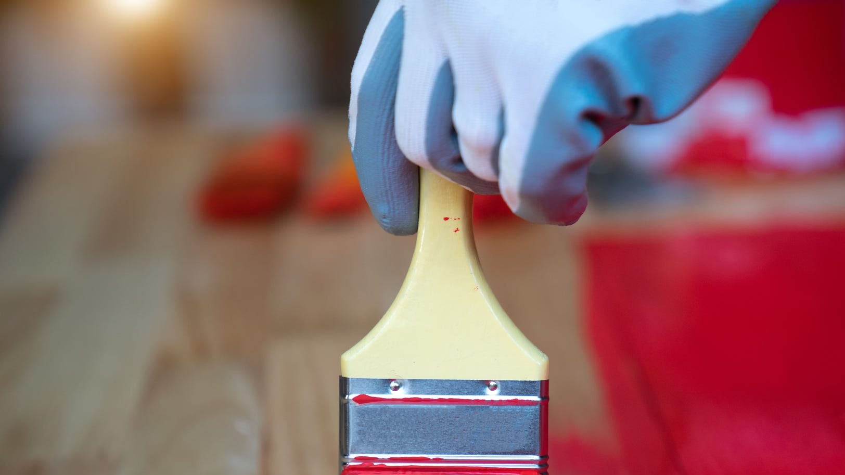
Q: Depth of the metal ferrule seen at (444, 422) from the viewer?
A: 57.3cm
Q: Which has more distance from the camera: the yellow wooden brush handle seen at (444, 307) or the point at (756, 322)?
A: the point at (756, 322)
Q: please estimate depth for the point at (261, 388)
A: 74.2cm
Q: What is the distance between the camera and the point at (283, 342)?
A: 79.5cm
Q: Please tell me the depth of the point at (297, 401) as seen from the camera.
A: 72.5cm
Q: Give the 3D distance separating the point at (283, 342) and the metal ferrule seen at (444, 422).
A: 24.1cm
